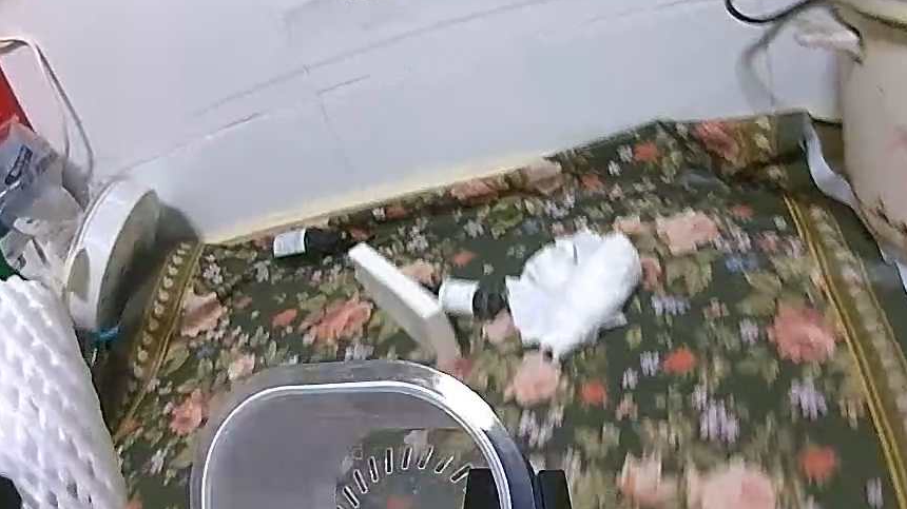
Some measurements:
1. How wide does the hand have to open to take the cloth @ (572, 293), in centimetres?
approximately 10.9 cm
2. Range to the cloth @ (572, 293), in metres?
approximately 0.480 m
